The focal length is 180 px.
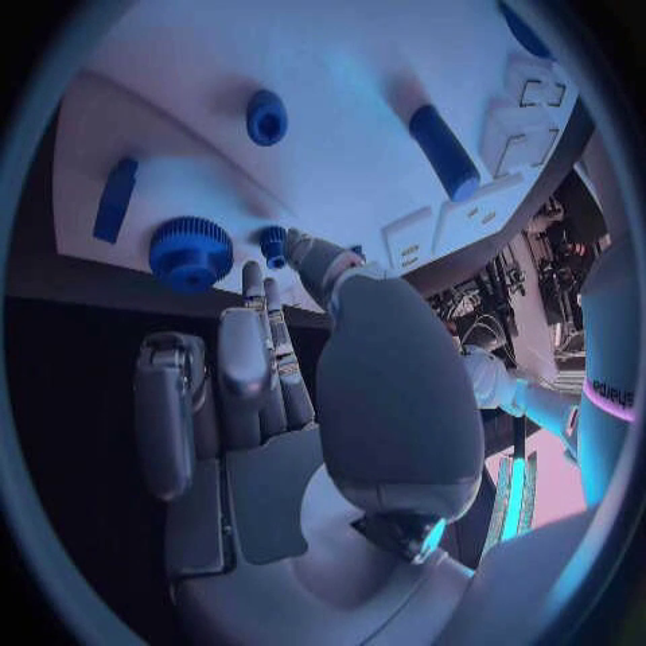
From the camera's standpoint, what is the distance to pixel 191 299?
177mm

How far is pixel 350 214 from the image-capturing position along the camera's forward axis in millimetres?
131

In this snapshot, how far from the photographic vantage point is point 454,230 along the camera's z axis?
18.1cm

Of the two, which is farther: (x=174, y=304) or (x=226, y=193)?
(x=174, y=304)

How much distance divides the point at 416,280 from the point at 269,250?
1.119ft

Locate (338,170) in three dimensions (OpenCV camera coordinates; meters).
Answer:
(0.012, -0.070, 0.090)

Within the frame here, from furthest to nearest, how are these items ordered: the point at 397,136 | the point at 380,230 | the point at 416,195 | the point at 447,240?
the point at 447,240, the point at 380,230, the point at 416,195, the point at 397,136

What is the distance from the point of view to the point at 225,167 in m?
0.07

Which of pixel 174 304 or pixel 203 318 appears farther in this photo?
pixel 203 318

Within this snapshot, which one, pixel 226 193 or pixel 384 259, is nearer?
pixel 226 193

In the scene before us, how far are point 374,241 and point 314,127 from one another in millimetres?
130

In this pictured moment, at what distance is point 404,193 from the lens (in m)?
0.12

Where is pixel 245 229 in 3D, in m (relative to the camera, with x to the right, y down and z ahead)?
(-0.050, -0.052, 0.115)

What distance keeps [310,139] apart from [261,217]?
5.4 centimetres

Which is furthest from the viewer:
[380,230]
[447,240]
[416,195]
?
[447,240]

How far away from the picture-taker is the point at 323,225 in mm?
135

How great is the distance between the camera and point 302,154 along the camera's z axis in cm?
7.6

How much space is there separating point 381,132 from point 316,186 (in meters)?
0.04

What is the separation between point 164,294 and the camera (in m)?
0.15

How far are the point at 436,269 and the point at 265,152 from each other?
14.89 inches

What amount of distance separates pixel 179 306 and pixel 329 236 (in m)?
0.18

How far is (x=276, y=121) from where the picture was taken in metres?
0.04

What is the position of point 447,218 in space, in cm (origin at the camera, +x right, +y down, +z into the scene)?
(13.8, -8.8, 15.2)
